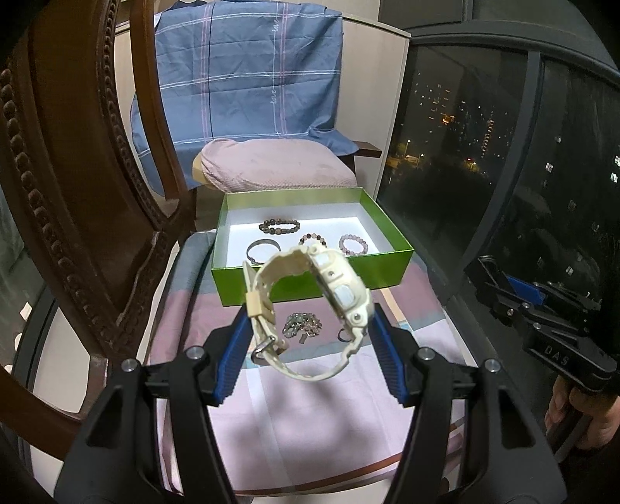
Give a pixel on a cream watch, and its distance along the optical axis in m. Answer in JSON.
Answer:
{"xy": [341, 287], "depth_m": 0.106}

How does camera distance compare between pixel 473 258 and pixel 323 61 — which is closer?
pixel 473 258

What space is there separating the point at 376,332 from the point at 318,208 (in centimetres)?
39.5

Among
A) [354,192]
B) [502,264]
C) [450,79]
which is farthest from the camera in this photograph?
[450,79]

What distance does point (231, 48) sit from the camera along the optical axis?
0.71 metres

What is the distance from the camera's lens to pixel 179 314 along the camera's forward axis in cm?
25.4

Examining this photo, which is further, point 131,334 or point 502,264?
point 502,264

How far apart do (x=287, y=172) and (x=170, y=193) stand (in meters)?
0.25

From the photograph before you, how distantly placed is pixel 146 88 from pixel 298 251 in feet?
1.09

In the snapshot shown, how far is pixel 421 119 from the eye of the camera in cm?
96.3

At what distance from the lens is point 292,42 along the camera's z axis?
0.75m

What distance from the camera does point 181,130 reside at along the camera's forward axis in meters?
0.80

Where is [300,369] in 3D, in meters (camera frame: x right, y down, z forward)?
(-0.010, 0.141, 0.249)

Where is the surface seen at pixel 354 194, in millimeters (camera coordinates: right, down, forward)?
(92, -107, 476)

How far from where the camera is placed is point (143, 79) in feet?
0.69

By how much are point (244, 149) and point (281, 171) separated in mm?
195

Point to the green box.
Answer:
[310,277]

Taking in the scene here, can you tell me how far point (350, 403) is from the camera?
0.713 feet

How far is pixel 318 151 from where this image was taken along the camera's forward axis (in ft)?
2.16

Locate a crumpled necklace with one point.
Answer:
(303, 325)
